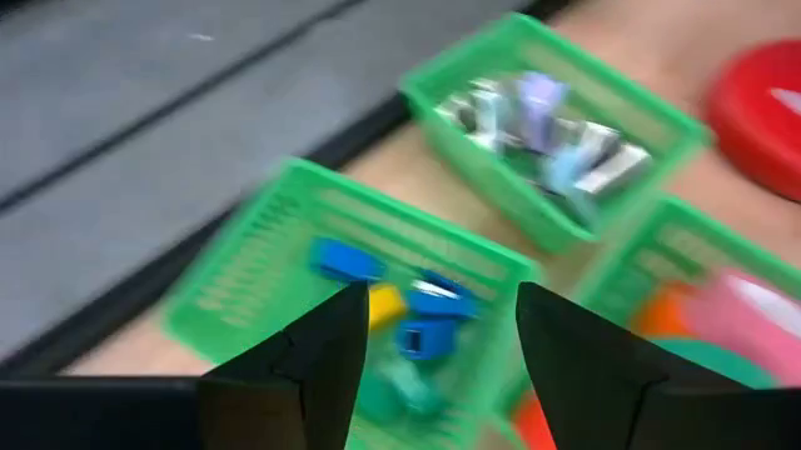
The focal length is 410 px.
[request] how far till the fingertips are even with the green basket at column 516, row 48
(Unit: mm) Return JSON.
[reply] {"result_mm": 230}
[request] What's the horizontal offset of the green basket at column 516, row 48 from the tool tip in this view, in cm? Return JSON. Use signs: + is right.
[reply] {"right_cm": 7.2}
